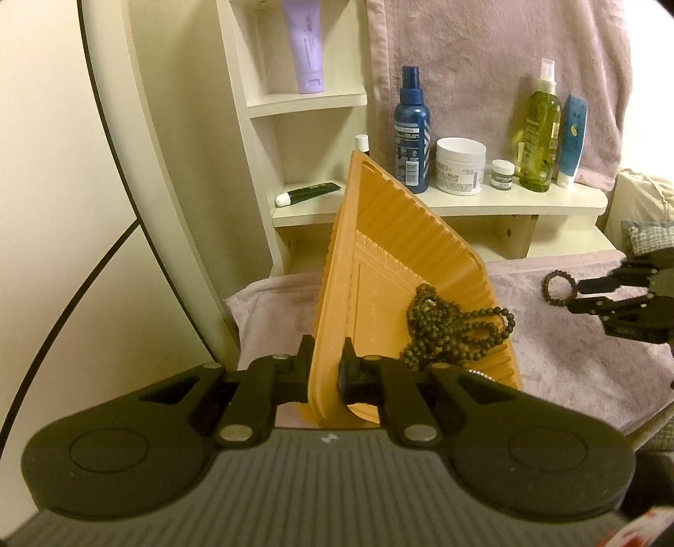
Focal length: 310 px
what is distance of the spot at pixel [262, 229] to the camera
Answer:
18.8 inches
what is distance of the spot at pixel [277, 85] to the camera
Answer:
12.9 inches
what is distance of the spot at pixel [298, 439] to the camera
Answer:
2.2 inches
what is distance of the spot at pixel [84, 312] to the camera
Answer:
11.0 inches
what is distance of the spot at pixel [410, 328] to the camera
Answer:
11.2 inches
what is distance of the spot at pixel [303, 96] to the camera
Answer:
10.9 inches
